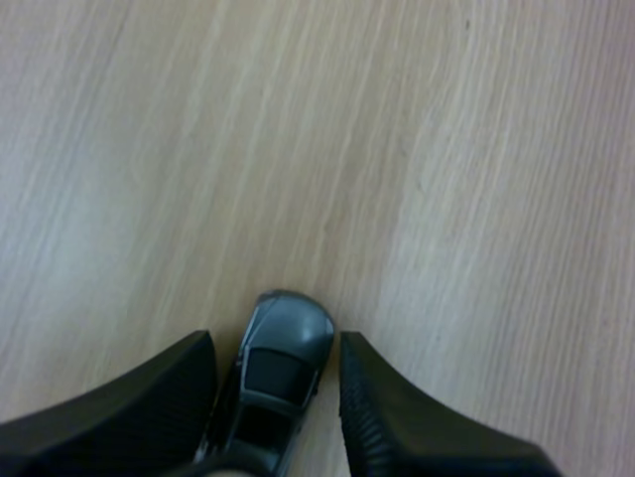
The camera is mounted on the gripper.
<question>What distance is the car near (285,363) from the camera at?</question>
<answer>10.8 cm.</answer>
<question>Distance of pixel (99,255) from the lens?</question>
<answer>Approximately 11.9 cm.</answer>
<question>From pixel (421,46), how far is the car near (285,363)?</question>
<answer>roughly 11.8 cm</answer>
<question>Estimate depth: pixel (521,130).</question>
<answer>14.2 cm, roughly.</answer>
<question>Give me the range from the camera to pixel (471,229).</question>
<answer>Approximately 13.7 cm.</answer>
